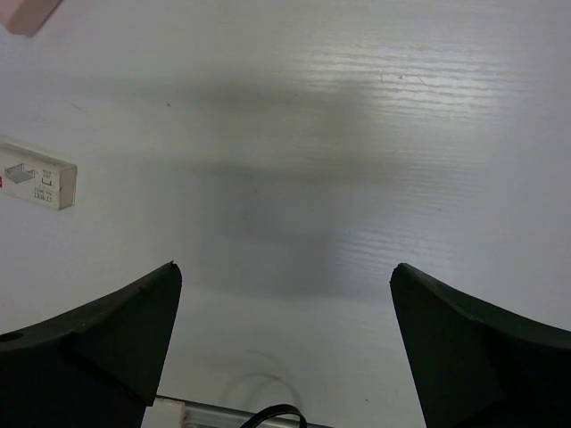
Where along the depth axis is point (351, 85), counting from the camera (inches)? Leave out the unit.

7.8

How far does point (260, 352) lie from the point of view of this shot (inches)? Leave out the unit.

10.5

Roughly how far is point (57, 221) from point (211, 394) in the actual scene (inches)? Leave out the unit.

7.1

What's the distance to point (211, 394) from the camera position (inches)? Leave out the unit.

11.3

i need the depth for point (57, 221)
Answer in inches. Leave out the unit.

10.1

What's the depth of point (326, 29) in this frame (inches)? Leave out the unit.

7.6

depth from camera for point (524, 369)
Answer in inches. Leave out the unit.

2.6

